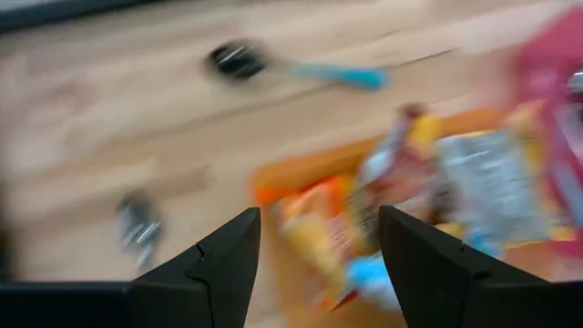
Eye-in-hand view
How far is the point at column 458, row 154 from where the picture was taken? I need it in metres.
0.264 m
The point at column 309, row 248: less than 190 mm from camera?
no
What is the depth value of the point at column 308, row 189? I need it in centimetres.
28.7 cm
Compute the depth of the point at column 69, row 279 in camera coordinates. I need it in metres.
0.296 m
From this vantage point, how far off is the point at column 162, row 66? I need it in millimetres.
324 mm
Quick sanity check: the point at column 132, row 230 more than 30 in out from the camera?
no
